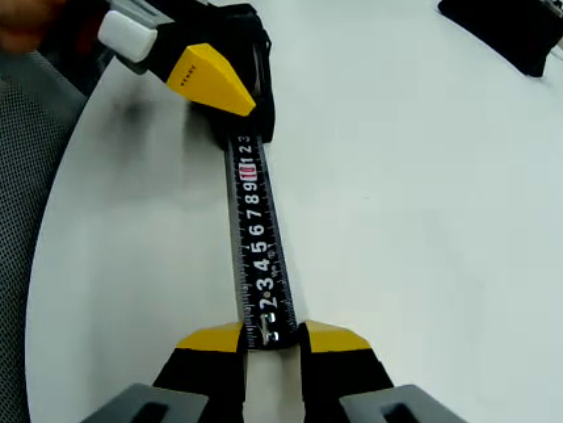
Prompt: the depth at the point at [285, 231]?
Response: 15.4 cm

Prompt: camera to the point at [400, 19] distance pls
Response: 32.0 cm

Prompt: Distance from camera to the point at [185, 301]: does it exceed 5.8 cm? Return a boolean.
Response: true

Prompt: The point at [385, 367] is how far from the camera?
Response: 11.5 cm

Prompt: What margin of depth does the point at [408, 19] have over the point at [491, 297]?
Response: 19.7 cm

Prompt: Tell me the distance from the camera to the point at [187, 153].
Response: 18.7 cm

